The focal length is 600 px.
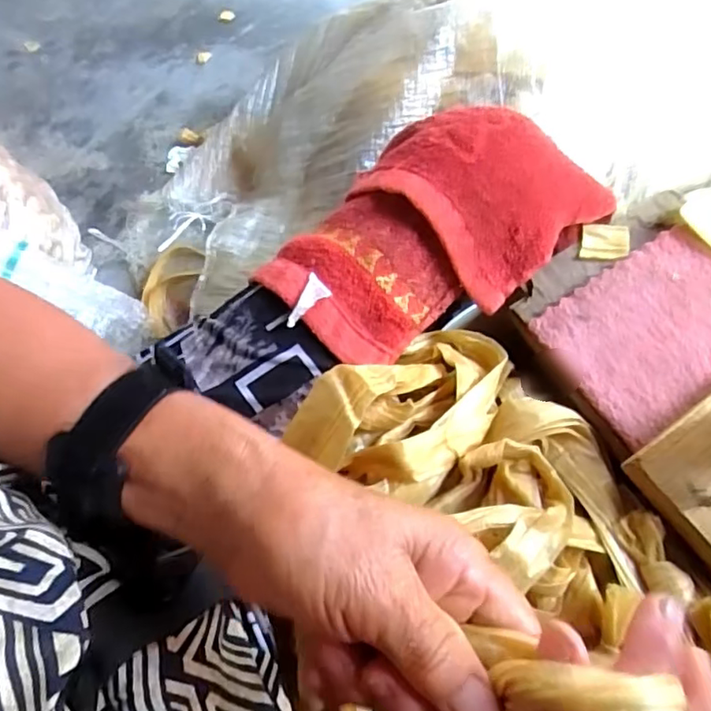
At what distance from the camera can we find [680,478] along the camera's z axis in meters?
0.331

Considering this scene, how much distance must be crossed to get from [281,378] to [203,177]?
52.1 centimetres

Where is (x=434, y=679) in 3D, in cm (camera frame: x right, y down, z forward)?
(2.5, 10.3, 18.9)

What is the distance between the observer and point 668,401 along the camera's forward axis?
0.365 m

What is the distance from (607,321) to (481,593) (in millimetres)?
236

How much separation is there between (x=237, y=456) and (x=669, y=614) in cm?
15.2

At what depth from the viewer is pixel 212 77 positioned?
0.907 meters

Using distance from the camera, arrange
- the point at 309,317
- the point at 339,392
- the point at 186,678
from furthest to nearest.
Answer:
the point at 309,317
the point at 339,392
the point at 186,678

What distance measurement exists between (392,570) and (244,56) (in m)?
0.903

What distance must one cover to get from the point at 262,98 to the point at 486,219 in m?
0.553

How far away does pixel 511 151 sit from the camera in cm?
35.9

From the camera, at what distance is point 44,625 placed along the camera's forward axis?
20.6 cm

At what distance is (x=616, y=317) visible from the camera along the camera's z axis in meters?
0.385

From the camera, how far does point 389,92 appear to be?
2.149 feet

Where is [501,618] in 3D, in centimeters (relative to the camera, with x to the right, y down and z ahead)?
(5.1, 9.2, 20.8)

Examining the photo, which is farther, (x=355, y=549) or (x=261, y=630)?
(x=261, y=630)

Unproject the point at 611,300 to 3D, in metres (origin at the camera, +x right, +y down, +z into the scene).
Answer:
(0.167, -0.036, 0.389)

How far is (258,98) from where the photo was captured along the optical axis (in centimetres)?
80.0

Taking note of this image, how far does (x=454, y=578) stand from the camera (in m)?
0.209

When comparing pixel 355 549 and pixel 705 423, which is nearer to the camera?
pixel 355 549

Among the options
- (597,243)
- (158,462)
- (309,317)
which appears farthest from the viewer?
(597,243)

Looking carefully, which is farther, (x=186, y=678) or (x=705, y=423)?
(x=705, y=423)

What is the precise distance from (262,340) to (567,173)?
0.216 m
